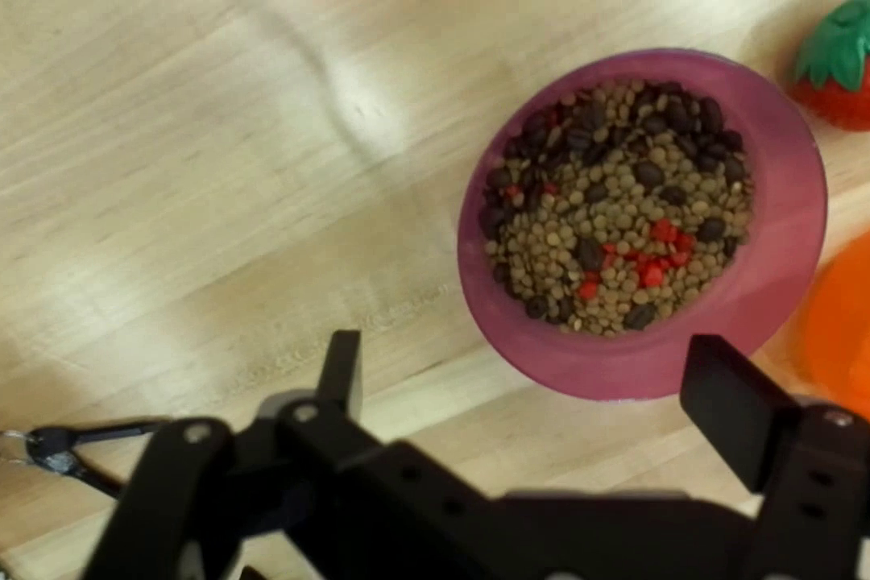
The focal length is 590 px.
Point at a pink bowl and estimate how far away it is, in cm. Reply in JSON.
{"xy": [625, 367], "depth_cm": 22.6}
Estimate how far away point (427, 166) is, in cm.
23.5
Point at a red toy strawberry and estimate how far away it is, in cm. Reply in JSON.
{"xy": [864, 55], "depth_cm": 18.2}
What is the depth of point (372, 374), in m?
0.268
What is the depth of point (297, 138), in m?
0.232
